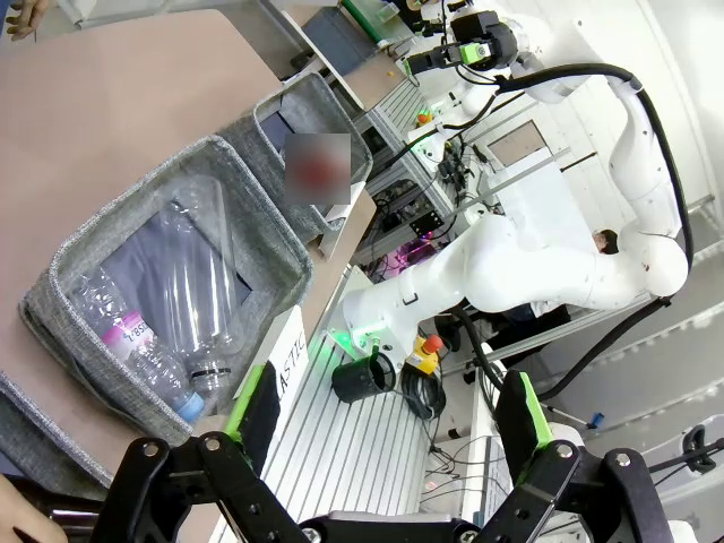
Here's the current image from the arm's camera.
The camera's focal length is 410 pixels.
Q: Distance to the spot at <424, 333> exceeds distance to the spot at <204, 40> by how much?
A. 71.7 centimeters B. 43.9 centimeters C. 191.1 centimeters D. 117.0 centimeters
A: B.
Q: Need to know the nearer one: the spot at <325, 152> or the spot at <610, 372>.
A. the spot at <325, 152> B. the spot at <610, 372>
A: A.
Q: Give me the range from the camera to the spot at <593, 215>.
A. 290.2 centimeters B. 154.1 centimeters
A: A.
